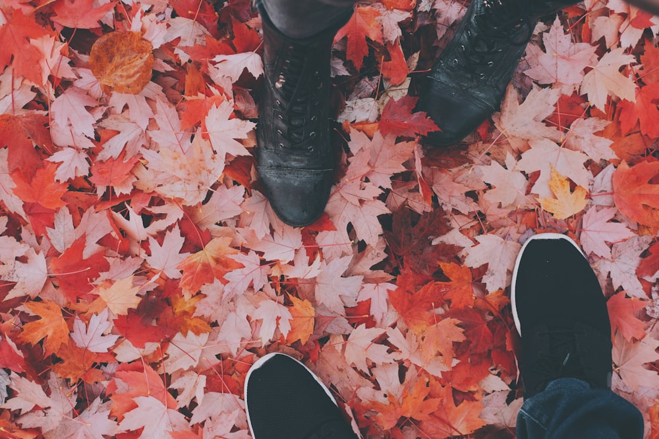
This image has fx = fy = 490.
### From the camera, how far is the spot at pixel (275,129)?
54.3 centimeters

### From the camera, how far is the pale pink maple leaf at pixel (559,58)?
58.5 centimeters

### From the camera, how far is the orange maple leaf at pixel (207,266)?
57.5 centimeters

### From the camera, how far is the spot at pixel (28,0)?
54.9 centimeters

### From the camera, how far is the leather upper of boot at pixel (295,124)?
52.9 centimeters

### From the camera, how far is the spot at pixel (476,249)?
59.0 centimeters

### Let me know the depth of the spot at pixel (629,366).
59.7 centimeters

### Let me check the distance from the leather upper of boot at pixel (295,124) to the spot at pixel (629,366).
49.8 centimeters

